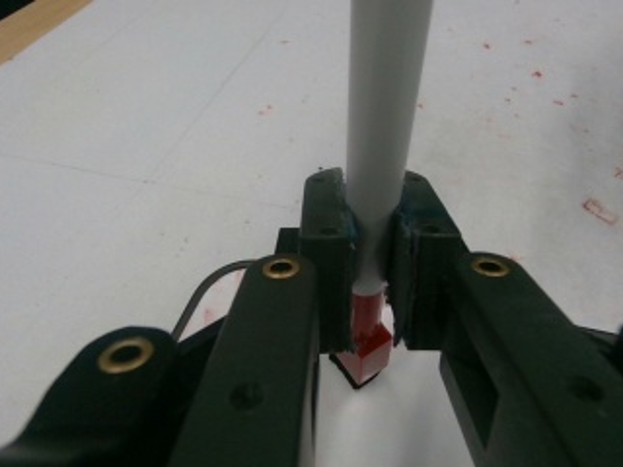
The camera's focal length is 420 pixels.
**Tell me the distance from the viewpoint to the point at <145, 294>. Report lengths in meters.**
0.160 meters

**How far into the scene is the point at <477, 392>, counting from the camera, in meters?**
0.071 meters

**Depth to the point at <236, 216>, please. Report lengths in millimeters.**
181 millimeters

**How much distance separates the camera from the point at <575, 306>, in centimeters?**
13.9 centimeters

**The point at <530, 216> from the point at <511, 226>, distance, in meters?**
0.010 meters

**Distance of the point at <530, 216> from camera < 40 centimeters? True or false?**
true

